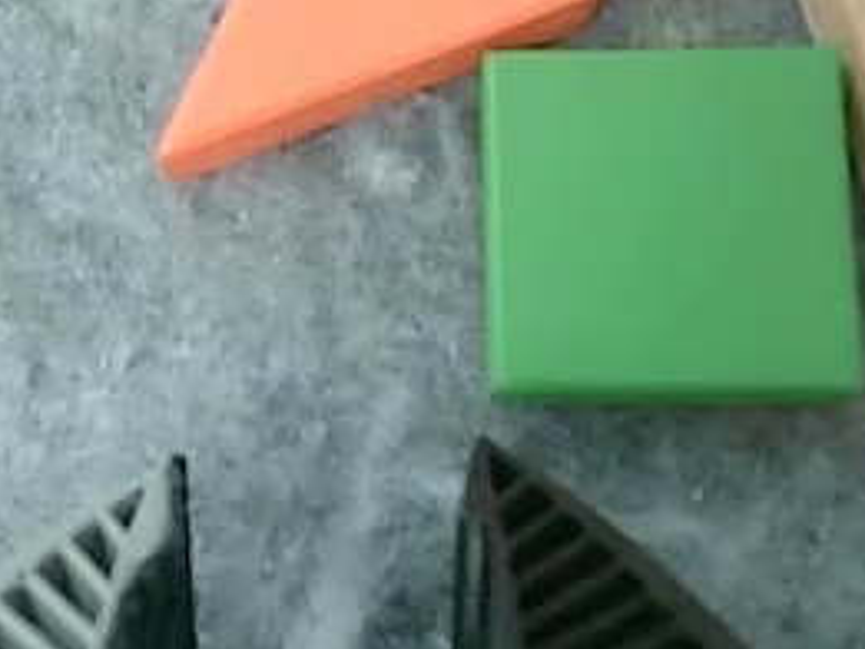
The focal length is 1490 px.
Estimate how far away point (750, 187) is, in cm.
14.4
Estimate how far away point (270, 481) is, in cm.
15.0
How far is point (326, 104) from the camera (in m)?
0.154
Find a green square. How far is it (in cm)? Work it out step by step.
Pixel: (664, 183)
Edge pixels: (487, 227), (848, 222)
Size in the image = √((848 − 487)² + (227 − 222)²) = 361 px
True size ≈ 3.4 cm
Distance = focal length × true size / size in the image = 1490 × 3.4 / 361 = 14.0 cm
